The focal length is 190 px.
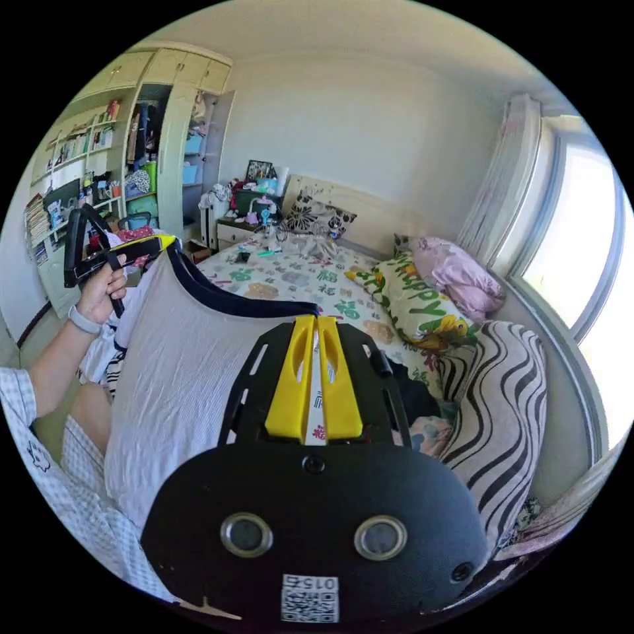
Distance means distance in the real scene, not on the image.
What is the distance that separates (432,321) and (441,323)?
0.052 metres

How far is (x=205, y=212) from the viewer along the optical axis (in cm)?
173.3

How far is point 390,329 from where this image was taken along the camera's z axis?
1044 millimetres

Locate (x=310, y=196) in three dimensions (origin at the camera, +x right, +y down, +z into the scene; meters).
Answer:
(-0.085, -1.350, 1.748)

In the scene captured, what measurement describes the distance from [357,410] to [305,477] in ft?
0.104

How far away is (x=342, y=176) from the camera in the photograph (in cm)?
165.3

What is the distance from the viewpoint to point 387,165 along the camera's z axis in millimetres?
1441

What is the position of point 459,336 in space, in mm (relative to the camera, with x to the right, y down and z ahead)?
(774, 78, 842)

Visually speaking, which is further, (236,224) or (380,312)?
(236,224)

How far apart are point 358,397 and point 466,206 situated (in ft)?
7.749

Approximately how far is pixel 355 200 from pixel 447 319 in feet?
5.276

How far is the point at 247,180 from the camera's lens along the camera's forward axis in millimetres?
1780

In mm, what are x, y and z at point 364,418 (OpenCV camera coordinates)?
(17, 35, 62)

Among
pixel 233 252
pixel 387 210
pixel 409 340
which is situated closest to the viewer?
pixel 409 340

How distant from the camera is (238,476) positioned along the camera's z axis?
4.0 cm

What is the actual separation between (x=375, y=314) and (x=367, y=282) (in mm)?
314

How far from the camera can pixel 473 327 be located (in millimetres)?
821

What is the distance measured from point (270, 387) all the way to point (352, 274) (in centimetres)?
141.0

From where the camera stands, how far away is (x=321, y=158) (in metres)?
1.591

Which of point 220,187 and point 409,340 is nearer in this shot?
point 409,340

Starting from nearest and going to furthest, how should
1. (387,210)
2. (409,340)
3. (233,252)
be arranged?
(409,340) < (233,252) < (387,210)

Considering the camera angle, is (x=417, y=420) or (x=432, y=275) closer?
(x=417, y=420)

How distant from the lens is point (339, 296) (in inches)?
45.71
